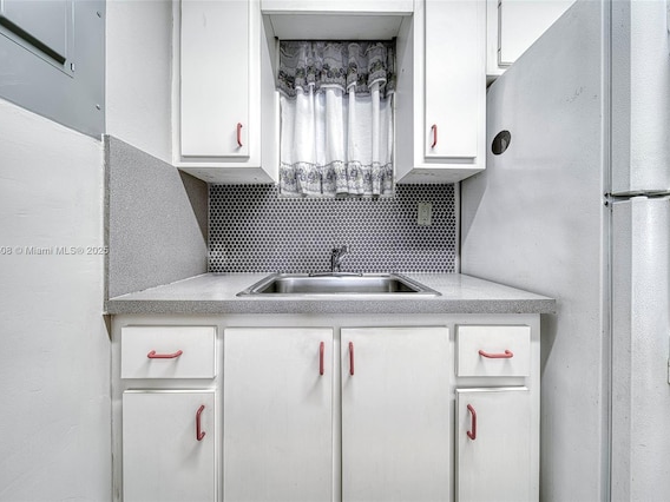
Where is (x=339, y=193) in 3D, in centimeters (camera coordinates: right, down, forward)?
(2, -31, 170)

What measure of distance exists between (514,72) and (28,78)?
152cm

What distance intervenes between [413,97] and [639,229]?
3.07 feet

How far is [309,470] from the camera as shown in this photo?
1.00 meters

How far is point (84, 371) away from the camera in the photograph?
887 mm

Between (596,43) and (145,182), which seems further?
(145,182)

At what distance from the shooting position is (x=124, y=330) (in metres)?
0.99

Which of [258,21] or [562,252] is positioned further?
[258,21]

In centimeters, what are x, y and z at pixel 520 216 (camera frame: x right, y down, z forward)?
(72, -13, 120)

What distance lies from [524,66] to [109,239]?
1.57 metres

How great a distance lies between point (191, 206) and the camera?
1.52 m

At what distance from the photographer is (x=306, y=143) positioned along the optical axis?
66.1 inches

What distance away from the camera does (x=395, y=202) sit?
172cm

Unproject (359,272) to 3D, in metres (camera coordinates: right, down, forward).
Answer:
(0.13, 0.12, 1.71)

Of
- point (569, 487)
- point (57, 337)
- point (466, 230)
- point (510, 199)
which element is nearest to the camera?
point (57, 337)

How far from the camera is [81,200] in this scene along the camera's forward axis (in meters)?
0.89

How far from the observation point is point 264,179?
1601mm

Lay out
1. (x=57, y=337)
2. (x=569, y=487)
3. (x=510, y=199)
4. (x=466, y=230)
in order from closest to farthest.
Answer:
(x=57, y=337), (x=569, y=487), (x=510, y=199), (x=466, y=230)

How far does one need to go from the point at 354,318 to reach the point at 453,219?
1007 mm

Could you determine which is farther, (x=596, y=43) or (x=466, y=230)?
(x=466, y=230)

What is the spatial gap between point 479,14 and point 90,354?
1.90 m

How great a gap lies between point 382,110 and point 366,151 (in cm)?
24

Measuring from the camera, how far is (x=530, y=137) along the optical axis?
3.73ft
